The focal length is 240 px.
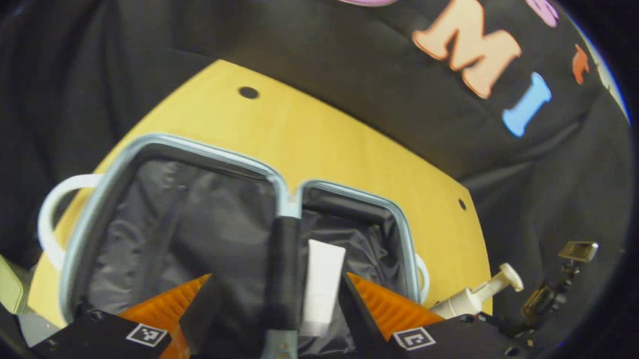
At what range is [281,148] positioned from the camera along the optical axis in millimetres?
459

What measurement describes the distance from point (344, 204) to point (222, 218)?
19.4 centimetres

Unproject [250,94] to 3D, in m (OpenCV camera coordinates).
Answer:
(-0.161, -0.238, 0.522)

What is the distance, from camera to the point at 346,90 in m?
0.619

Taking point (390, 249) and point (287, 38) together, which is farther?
point (287, 38)

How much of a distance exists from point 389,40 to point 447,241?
0.626 metres

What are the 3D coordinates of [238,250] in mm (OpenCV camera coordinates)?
(-91, 93, 247)

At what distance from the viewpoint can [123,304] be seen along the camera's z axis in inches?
5.30

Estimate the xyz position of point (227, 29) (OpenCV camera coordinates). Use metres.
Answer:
(-0.221, -0.450, 0.463)

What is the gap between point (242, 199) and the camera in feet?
0.936

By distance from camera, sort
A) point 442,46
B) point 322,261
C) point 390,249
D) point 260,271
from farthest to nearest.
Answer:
point 442,46
point 390,249
point 322,261
point 260,271

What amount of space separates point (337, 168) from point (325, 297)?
31.1 cm

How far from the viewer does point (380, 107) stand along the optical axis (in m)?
0.653

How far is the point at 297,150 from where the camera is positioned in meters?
0.481

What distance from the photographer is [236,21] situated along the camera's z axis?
44.2cm

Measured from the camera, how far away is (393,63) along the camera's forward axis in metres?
0.521

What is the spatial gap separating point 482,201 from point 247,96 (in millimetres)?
1000

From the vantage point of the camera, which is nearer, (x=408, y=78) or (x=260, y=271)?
(x=260, y=271)

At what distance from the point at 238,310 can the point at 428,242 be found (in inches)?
19.54

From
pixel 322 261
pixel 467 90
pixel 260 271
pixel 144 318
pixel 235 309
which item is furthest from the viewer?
pixel 467 90

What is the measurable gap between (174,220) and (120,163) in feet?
0.336

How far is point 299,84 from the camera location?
2.033 feet

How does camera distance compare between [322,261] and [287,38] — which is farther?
[287,38]
